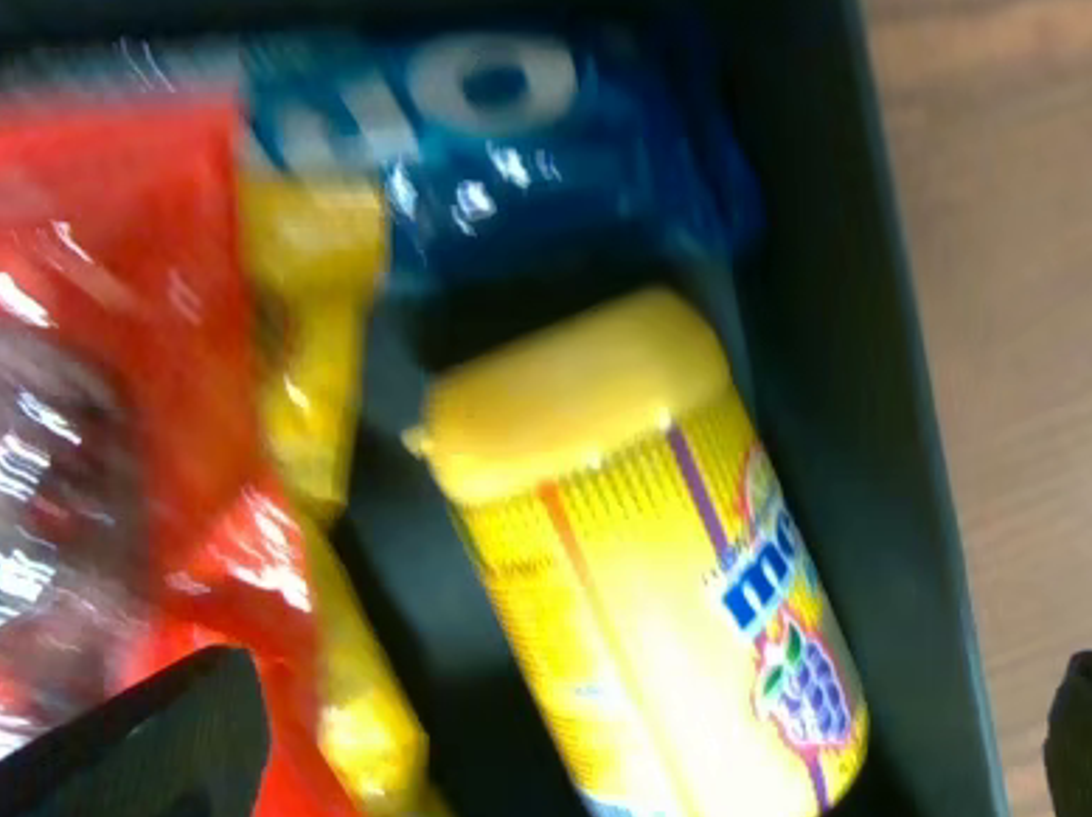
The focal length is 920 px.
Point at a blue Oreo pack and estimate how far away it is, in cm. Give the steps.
Location: (540, 136)
Endpoints: (499, 29), (506, 276)
Size in the image = √((506 − 499)² + (276 − 29)²) = 247 px
Physical size ≈ 4.3 cm
Depth = focal length × physical size ÷ size in the image = 920 × 4.3 ÷ 247 = 16.0 cm
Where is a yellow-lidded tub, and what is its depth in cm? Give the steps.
Location: (590, 444)
Endpoints: (516, 651), (793, 528)
Size in the image = √((793 − 516)² + (651 − 528)²) = 303 px
Physical size ≈ 5.0 cm
Depth = focal length × physical size ÷ size in the image = 920 × 5.0 ÷ 303 = 15.2 cm
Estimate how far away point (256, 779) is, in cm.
9.5
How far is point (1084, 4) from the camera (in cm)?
22.5
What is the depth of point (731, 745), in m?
0.14
